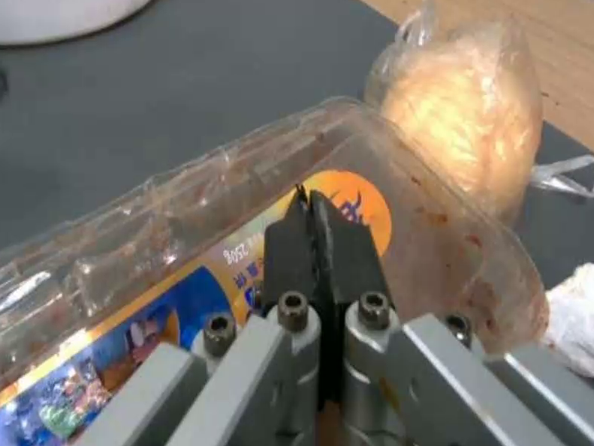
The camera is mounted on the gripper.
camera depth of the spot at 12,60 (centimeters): 20.6
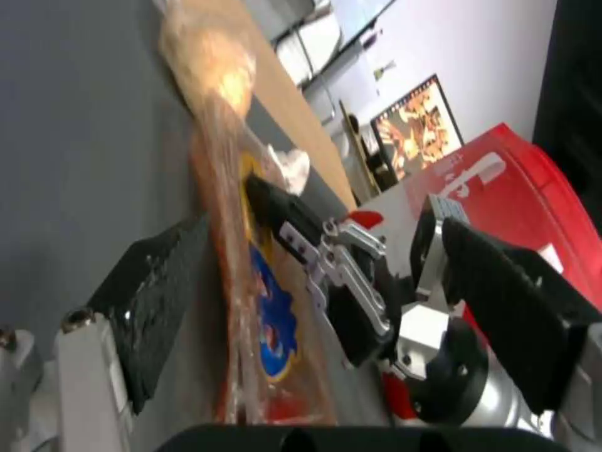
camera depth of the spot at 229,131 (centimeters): 23.1
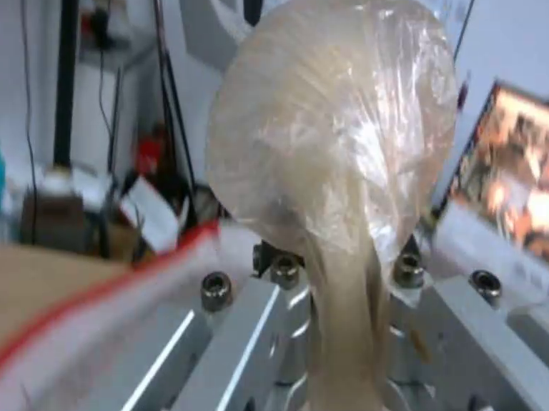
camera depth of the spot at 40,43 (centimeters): 103.7
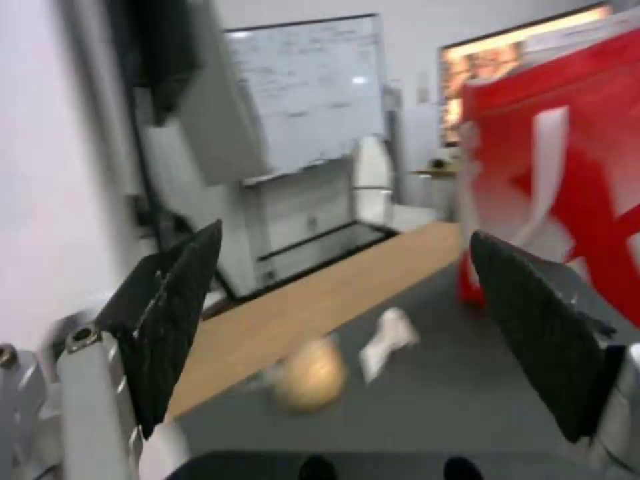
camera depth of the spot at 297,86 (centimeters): 293.7
